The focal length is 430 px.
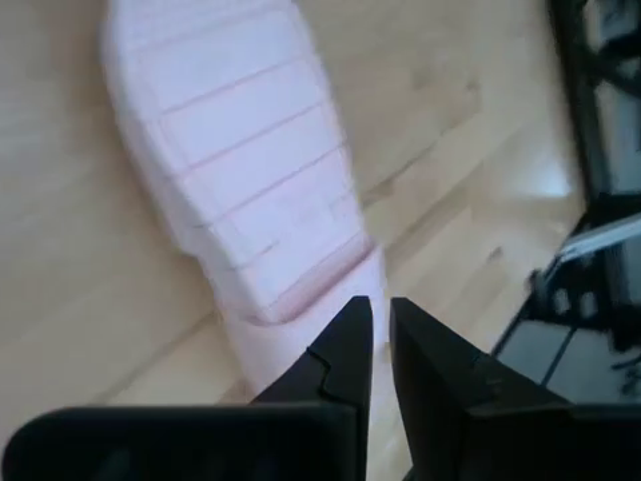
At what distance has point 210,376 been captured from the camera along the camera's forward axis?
256 mm

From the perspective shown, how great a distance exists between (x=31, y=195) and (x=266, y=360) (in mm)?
134

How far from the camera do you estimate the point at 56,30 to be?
0.206 m

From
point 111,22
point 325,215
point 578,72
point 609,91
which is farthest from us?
point 609,91

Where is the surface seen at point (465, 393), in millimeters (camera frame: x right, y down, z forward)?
(21, 22, 60)

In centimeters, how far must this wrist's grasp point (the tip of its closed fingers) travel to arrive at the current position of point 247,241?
10.7

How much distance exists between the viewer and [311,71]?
0.221 meters

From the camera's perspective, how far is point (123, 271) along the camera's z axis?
0.225 meters

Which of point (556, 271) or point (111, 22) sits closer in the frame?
point (111, 22)

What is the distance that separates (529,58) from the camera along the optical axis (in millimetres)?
485

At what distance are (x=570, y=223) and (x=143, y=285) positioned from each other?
1.850 feet

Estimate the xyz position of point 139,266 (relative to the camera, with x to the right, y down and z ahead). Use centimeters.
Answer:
(-9.3, 1.4, 22.9)

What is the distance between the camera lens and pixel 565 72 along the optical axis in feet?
1.768

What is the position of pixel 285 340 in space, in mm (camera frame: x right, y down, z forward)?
(-17, 49, 214)

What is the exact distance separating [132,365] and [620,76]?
1.980 ft

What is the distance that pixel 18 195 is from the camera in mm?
198

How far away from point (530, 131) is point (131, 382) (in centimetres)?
47.9

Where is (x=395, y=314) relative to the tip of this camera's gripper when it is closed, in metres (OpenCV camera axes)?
(0.000, -0.004, -0.014)

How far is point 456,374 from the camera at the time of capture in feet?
0.215

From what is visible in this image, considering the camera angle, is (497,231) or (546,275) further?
(546,275)

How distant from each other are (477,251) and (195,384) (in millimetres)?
301

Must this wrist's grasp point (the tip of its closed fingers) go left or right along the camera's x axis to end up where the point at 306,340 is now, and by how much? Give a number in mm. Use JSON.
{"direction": "left", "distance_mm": 23}

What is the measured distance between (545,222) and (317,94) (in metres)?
0.421

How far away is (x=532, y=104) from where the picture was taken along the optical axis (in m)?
0.492

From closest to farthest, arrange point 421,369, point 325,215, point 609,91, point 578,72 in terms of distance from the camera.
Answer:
point 421,369 < point 325,215 < point 578,72 < point 609,91

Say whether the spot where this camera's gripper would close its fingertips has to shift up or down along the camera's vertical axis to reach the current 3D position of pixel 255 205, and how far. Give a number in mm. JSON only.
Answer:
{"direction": "up", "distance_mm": 37}

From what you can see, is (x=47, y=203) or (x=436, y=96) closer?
(x=47, y=203)
